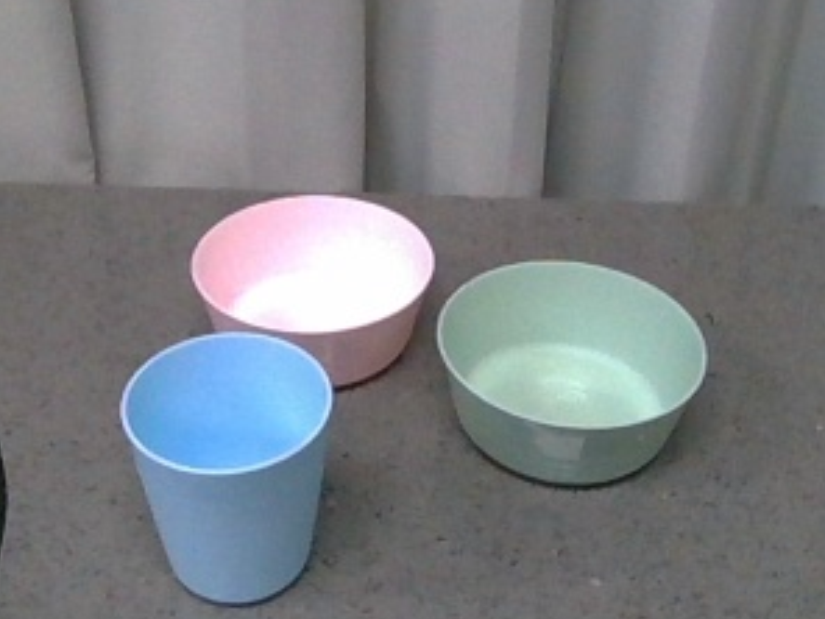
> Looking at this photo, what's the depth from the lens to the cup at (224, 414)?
Somewhere near 0.451 m.
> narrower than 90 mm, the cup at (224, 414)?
Yes
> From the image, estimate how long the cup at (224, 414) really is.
Around 0.103 m long.
